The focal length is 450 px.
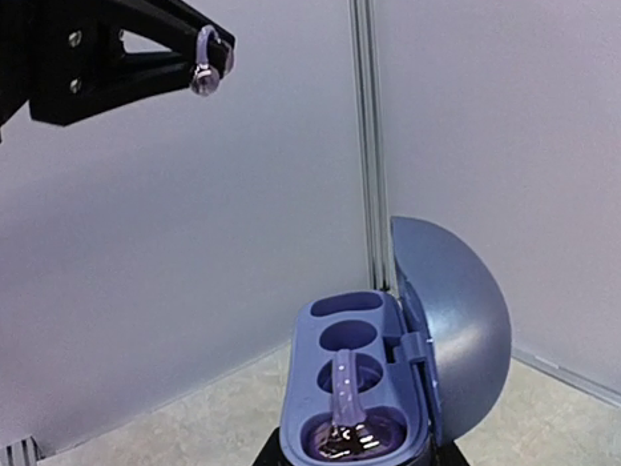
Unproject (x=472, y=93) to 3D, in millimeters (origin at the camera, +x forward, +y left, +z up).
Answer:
(613, -236, 203)

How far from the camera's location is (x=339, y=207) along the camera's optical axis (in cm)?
83.7

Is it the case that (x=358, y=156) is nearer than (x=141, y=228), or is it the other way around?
(x=141, y=228)

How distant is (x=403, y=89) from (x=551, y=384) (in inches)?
20.85

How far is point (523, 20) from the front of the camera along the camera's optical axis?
0.502 metres

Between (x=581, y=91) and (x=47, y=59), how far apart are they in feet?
1.821

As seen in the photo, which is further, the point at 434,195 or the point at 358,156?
the point at 358,156

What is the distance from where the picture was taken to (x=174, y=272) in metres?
0.678

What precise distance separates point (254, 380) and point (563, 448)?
47.2 cm

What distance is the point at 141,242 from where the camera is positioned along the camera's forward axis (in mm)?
632

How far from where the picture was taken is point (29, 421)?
1.925 feet

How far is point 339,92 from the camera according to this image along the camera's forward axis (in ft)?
2.499

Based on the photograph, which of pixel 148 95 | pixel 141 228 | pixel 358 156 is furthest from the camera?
pixel 358 156

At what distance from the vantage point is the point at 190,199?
26.04 inches

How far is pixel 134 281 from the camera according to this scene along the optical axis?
641 millimetres

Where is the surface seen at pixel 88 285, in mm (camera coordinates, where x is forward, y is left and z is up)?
(599, 320, -77)

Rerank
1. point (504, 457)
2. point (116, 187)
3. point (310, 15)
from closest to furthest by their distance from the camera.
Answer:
point (504, 457) < point (116, 187) < point (310, 15)

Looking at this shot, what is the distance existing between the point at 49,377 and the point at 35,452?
0.435 feet

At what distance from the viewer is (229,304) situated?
0.750m

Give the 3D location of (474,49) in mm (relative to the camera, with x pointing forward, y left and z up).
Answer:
(583, -231, 262)

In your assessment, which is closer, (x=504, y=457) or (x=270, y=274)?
(x=504, y=457)

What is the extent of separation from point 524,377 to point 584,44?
1.583ft
